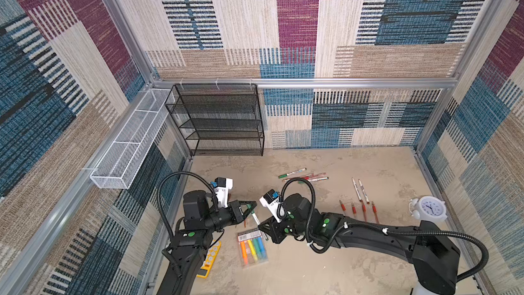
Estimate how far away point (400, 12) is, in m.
0.780
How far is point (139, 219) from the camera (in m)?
0.879
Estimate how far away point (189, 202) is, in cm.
59.7
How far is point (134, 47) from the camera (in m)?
0.828
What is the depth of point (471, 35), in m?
0.842
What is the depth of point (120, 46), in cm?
80.1
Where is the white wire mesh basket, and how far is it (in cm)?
(119, 165), 71.9 cm
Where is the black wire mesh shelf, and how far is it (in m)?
(213, 119), 1.113 m
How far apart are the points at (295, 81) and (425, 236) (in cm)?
73.9
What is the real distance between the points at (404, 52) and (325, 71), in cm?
29.3
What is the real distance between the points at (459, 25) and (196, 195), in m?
1.009
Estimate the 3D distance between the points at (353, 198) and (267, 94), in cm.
57.9
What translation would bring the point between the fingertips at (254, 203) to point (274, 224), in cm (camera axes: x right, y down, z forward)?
7.5, 4.8, -10.0
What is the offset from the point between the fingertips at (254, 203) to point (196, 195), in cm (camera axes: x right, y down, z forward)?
-12.2, -4.0, -15.6
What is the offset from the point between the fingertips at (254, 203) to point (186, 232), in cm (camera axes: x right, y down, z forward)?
-13.2, 4.8, -19.5
